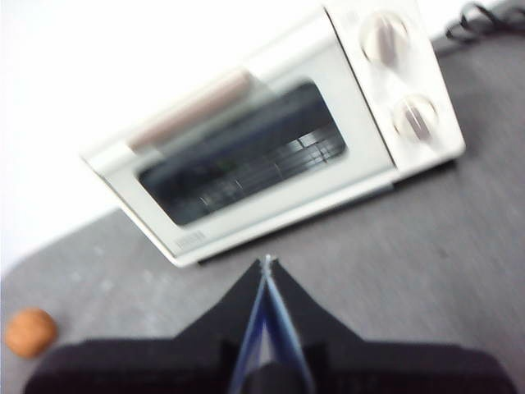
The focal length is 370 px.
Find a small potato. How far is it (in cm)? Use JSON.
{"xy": [29, 332], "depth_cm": 52.0}
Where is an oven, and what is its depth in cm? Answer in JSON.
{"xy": [271, 139], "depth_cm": 37.8}
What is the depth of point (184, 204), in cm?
43.6
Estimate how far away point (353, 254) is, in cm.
36.5
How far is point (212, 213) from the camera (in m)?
0.435
